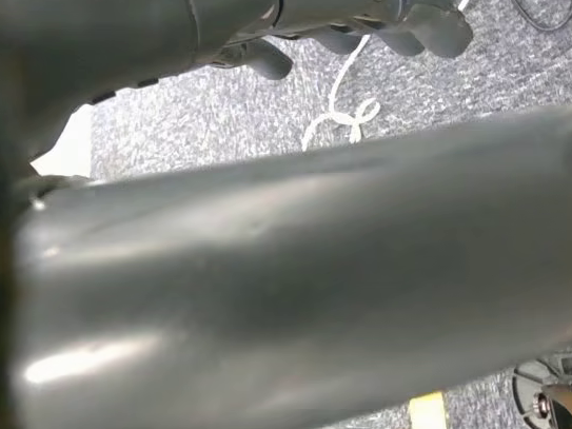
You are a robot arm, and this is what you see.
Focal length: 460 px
Comparing how far pixel 127,118 and pixel 416,73 are from the camera, the nearer is pixel 416,73.
Comparing how far pixel 343,100 and pixel 212,152 are from the camera, the nearer is pixel 343,100.
Comparing how far pixel 150,119 and pixel 412,67 are from the camera, the nearer is pixel 412,67.
Pixel 402,86 sits 629mm from the camera.
